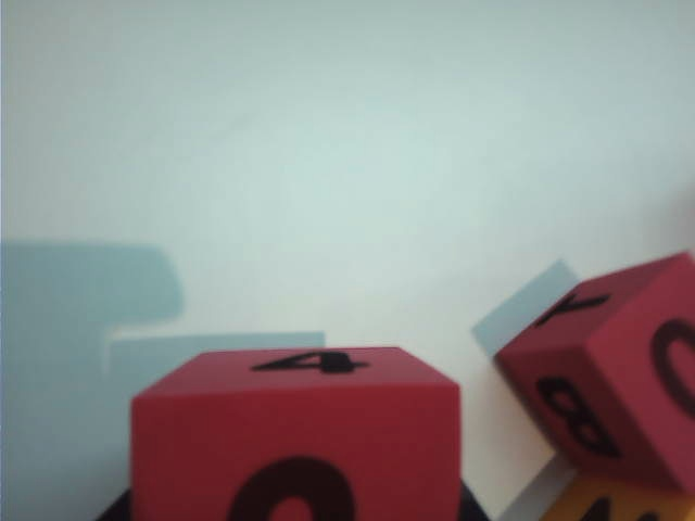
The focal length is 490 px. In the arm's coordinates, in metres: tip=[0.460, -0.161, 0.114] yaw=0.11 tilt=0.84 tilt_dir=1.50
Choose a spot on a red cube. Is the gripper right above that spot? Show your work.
Red cube: at (339, 434)
Where the gripper would land: (308, 459)
Offset right in the picture ≈ 0.002 m
Offset up in the picture ≈ 0.005 m
Picture right, in the arm's axes = (cos(yaw), sin(yaw)) = (cos(0.11), sin(0.11)) = (0.994, 0.110)
Picture up, in the arm's axes = (-sin(yaw), cos(yaw)) = (-0.110, 0.994)
Move = offset right * picture right + offset up * picture up = 0.002 * (0.994, 0.110) + 0.005 * (-0.110, 0.994) = (0.001, 0.005) m
New position = tip + move = (0.460, -0.161) + (0.001, 0.005) = (0.461, -0.156) m
Distance to move = sqrt(0.001^2 + 0.005^2) = 0.005 m
Lined up (within 0.02 m)? 0.005 < 0.02, so yes
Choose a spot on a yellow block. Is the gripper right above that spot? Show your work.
Yellow block: at (592, 498)
Where the gripper would land: (308, 459)
Offset right in the picture ≈ 0.104 m
Offset up in the picture ≈ -0.016 m
Picture right, in the arm's axes = (cos(yaw), sin(yaw)) = (cos(0.11), sin(0.11)) = (0.994, 0.110)
Picture up, in the arm's axes = (-sin(yaw), cos(yaw)) = (-0.110, 0.994)
Move = offset right * picture right + offset up * picture up = 0.104 * (0.994, 0.110) + (-0.016) * (-0.110, 0.994) = (0.105, -0.004) m
New position = tip + move = (0.460, -0.161) + (0.105, -0.004) = (0.565, -0.165) m
Distance to move = sqrt(0.105^2 + (-0.004)^2) = 0.105 m
Lined up (within 0.02 m)? 0.105 >= 0.02, so no
